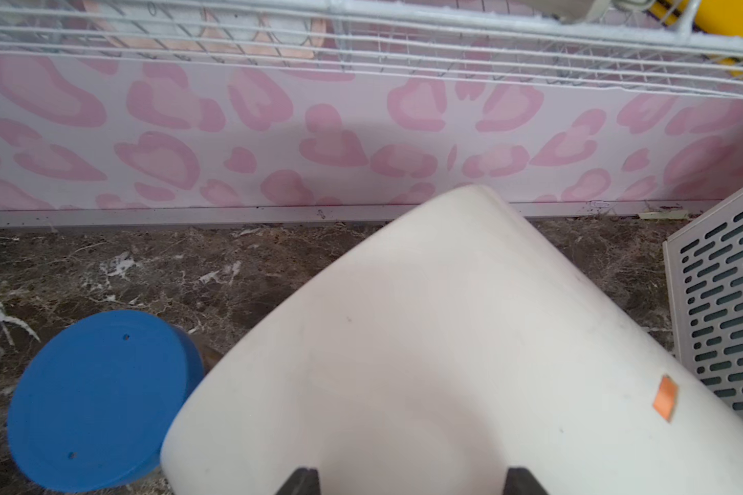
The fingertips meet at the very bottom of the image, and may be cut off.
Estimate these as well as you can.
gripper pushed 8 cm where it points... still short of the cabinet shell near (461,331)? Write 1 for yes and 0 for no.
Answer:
0
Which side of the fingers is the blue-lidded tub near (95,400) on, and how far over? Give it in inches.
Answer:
5.0 in left
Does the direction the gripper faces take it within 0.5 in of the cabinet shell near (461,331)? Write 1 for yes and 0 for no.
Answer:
0
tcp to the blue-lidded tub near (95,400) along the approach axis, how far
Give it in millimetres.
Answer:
43 mm
